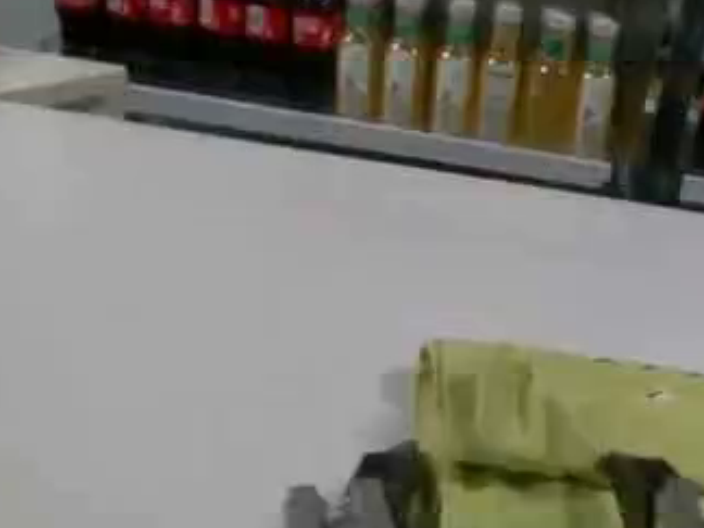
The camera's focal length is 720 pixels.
From the lens, point <396, 18> is about 107.1 cm away.
Given point <235, 442> and point <637, 181>, the farther one from the lens is point <637, 181>.
The distance of point <637, 181> from point <235, 442> is about 87.0 cm.
Of point <305, 118> and point <122, 327>, the more distant from the viewpoint is point <305, 118>.
The estimated depth of point <209, 496> from the camera is 21.1 cm.
The estimated depth of point <657, 177> from the camera is 95.4 cm.
